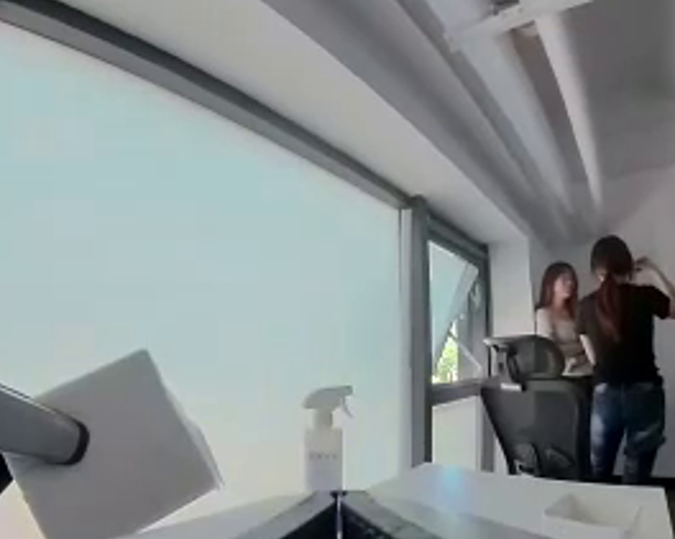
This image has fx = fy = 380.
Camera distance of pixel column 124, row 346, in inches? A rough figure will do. The depth is 33 in.
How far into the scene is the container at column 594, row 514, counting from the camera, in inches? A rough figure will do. The depth is 18 in.
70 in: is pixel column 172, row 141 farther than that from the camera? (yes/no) no
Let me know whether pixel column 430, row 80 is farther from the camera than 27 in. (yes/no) yes
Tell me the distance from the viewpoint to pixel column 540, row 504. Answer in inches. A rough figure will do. Roughly 25 in.
